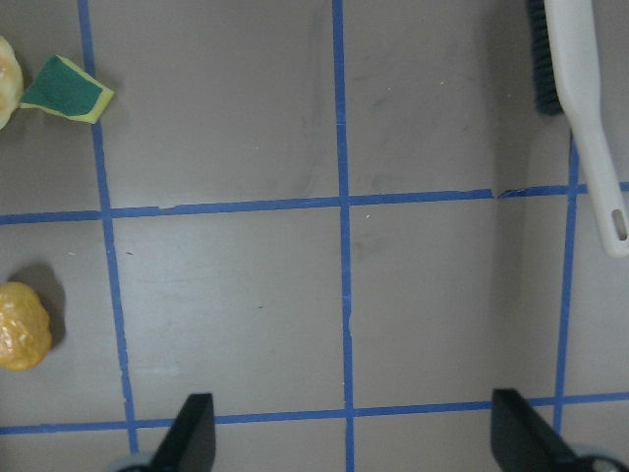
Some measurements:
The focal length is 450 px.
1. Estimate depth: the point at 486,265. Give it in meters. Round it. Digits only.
0.48
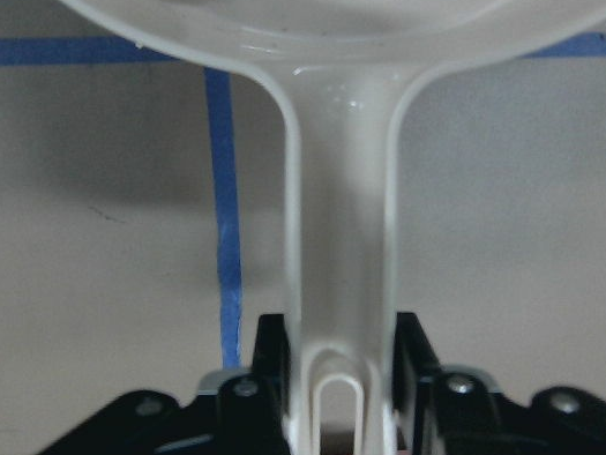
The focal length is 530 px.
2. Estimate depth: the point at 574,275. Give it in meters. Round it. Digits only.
0.27
